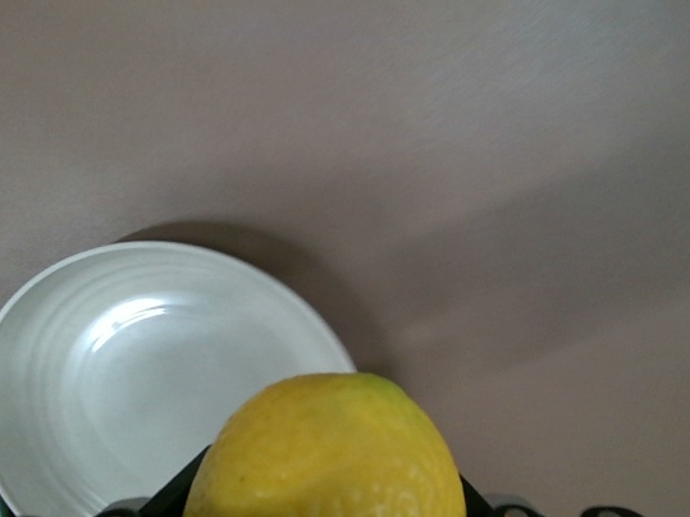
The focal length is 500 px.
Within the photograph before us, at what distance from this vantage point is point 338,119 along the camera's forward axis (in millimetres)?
224

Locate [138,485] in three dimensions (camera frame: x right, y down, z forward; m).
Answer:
(-0.109, 0.120, 0.259)

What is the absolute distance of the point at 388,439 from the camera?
0.343 ft

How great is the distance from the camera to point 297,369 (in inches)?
9.49

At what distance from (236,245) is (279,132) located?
2.23 inches

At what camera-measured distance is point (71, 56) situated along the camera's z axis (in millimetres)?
225

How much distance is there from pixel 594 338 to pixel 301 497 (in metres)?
0.194

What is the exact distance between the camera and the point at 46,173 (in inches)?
9.31

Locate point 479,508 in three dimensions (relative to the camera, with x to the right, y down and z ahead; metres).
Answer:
(0.030, 0.057, 0.109)

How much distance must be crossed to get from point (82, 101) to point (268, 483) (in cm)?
20.4

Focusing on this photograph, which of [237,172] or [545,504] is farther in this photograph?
[545,504]

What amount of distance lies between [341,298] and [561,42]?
15.0cm

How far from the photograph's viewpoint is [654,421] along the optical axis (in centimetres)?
24.5

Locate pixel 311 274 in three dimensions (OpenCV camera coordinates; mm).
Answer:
(-16, 8, 239)

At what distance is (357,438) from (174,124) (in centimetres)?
17.9

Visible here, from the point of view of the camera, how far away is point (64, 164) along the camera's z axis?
0.235 m

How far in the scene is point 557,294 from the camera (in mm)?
235

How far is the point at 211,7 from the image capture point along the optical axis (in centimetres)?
21.8

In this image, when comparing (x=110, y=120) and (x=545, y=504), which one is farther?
(x=545, y=504)

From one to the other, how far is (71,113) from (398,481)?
0.221m
